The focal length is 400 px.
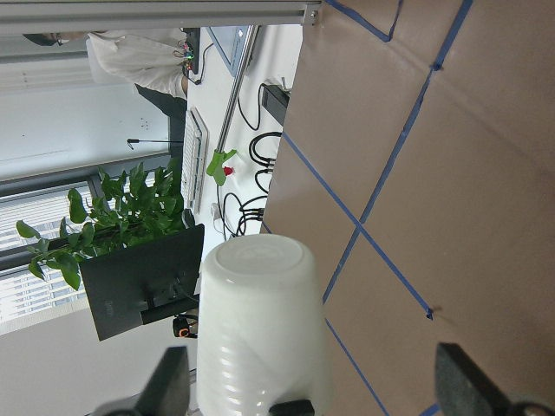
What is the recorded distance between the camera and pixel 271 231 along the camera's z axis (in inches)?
34.18

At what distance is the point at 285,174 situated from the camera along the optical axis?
75.6cm

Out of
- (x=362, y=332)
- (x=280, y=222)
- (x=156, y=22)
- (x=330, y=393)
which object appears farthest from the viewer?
(x=280, y=222)

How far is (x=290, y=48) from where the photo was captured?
2.535 ft

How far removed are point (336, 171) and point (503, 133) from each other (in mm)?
271

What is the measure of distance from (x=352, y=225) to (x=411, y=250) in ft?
0.378

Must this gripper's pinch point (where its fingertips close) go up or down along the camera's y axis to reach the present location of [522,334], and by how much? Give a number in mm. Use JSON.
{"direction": "down", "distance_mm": 71}

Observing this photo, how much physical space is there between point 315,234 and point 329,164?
145 mm

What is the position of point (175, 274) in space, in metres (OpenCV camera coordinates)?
(-0.302, 0.193, 1.175)

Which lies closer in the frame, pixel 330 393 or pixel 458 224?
pixel 330 393

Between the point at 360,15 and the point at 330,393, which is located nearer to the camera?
the point at 330,393

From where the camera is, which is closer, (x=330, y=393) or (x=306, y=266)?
(x=306, y=266)

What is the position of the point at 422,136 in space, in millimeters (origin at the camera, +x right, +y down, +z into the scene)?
(163, -81, 459)

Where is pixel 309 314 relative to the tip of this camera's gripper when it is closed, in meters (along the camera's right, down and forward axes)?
(0.003, -0.006, 0.035)

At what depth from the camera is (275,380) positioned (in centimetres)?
19.0

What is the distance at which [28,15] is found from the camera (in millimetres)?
392

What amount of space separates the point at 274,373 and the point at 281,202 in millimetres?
614

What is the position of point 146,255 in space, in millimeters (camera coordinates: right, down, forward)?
(-343, 122, 1039)

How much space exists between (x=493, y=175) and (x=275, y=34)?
565 millimetres

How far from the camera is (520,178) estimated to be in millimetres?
373

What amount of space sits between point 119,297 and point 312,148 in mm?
765

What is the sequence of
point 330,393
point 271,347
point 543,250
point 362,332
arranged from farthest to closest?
point 362,332, point 543,250, point 330,393, point 271,347

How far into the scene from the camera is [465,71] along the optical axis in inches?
15.56

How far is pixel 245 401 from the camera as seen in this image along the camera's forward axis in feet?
0.632

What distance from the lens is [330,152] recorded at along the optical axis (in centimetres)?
61.7

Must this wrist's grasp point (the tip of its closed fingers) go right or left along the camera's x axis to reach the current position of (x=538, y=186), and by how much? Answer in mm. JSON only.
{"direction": "right", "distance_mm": 220}

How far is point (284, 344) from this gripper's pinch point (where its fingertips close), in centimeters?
3.1
